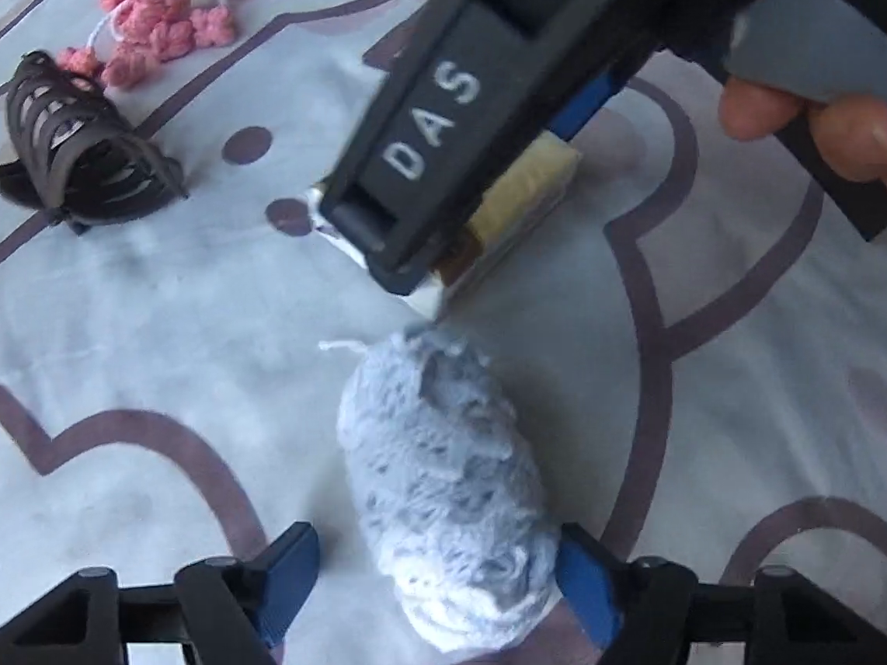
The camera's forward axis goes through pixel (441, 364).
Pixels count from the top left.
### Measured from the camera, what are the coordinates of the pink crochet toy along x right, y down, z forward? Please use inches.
(-5.0, -6.8, 7.7)

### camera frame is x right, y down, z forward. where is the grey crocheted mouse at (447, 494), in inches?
(0.1, 0.8, 5.0)

